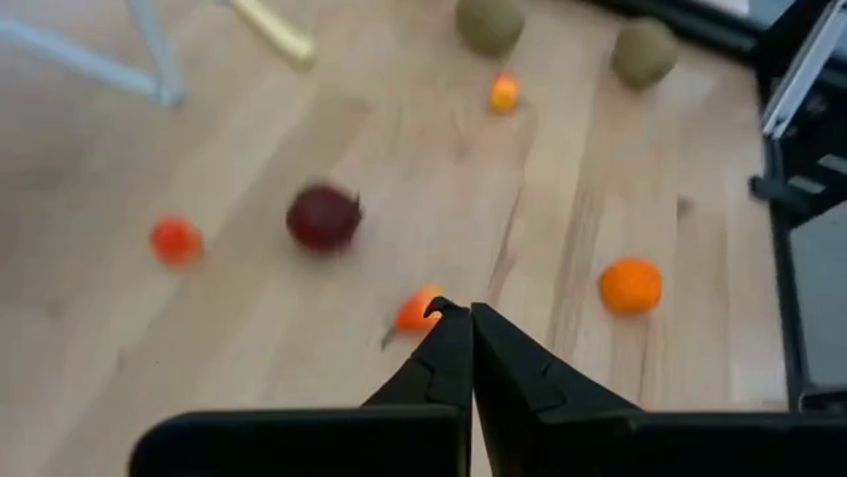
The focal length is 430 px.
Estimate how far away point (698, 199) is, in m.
0.39
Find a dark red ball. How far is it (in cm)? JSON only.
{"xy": [324, 212], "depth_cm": 26.4}
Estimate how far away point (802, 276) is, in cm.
40.3
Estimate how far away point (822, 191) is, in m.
0.59
